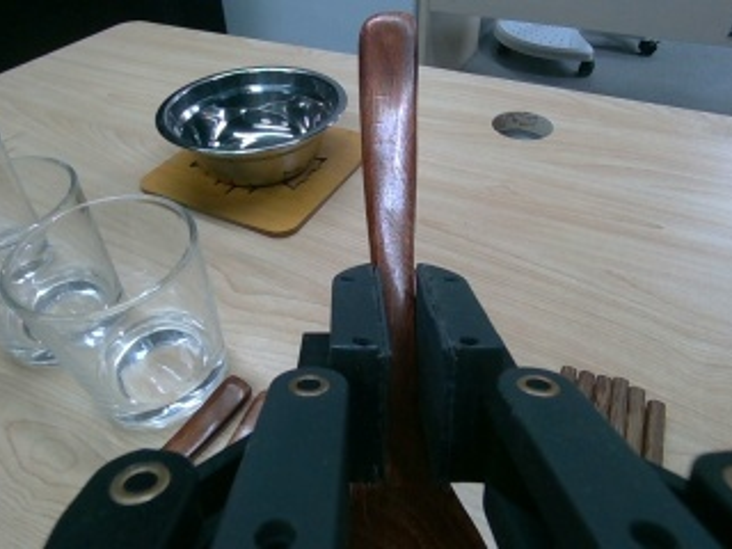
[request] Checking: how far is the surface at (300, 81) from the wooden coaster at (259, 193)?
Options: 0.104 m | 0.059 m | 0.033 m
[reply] 0.104 m
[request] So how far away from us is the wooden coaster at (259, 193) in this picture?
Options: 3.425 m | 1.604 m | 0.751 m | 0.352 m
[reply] 0.352 m
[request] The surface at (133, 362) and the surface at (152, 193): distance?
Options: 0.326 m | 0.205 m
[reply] 0.205 m
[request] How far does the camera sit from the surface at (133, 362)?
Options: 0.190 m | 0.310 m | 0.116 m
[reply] 0.190 m
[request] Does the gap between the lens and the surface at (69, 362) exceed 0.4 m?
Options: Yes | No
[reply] No
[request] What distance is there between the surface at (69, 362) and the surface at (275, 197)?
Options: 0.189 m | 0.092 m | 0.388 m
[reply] 0.189 m
